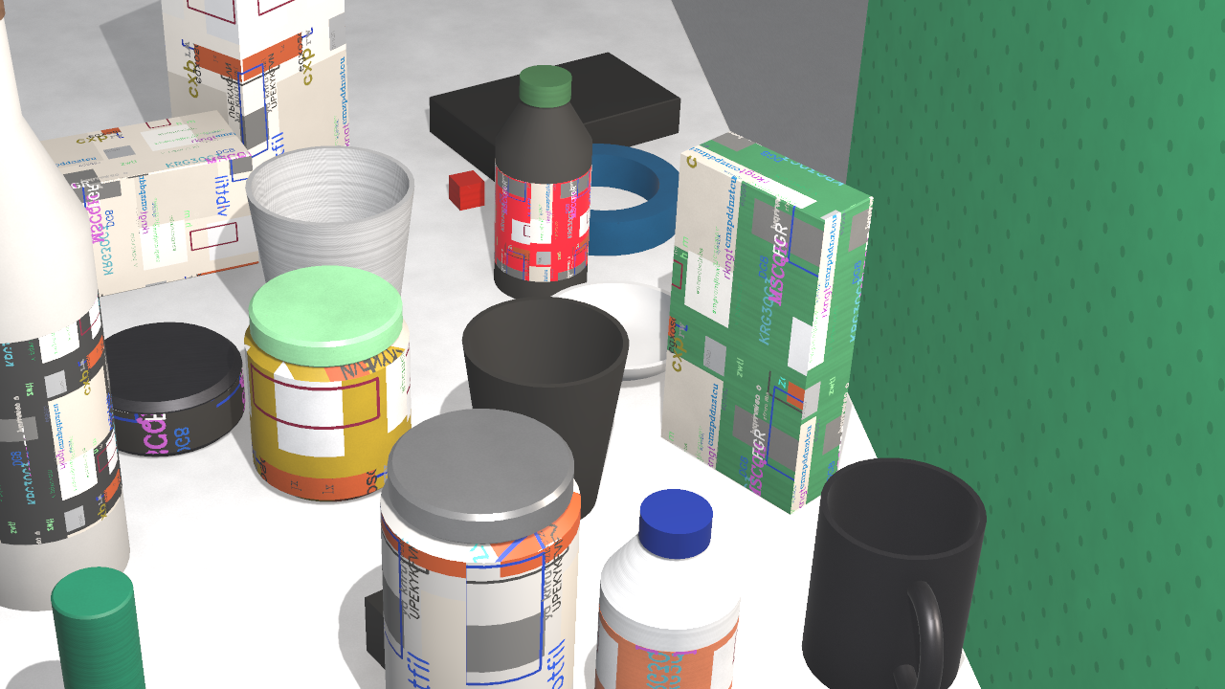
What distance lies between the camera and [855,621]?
2.762 ft

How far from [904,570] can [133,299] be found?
0.527 meters

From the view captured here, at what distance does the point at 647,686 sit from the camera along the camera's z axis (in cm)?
79.2

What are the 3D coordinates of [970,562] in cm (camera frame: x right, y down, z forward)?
(15.7, 9.5, 83.2)

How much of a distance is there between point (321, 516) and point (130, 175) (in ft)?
0.864

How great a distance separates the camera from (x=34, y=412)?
0.834 metres

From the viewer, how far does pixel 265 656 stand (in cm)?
87.3

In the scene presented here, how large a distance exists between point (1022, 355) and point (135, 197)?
2.850 feet

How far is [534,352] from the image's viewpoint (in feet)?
3.201

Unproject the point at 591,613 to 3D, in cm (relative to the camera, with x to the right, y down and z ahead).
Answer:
(-1.0, 12.9, 90.7)

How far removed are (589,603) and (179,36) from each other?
476 mm

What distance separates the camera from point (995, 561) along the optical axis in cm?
177.5

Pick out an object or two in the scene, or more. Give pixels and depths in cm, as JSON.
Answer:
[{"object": "cube", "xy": [466, 189], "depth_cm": 122.6}, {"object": "can", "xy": [173, 388], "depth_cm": 98.9}]

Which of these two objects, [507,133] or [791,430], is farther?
[507,133]

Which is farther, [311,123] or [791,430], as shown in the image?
[311,123]

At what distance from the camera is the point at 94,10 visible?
1.474m

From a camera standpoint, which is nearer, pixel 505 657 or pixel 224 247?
pixel 505 657

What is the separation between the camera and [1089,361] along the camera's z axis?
1.535m
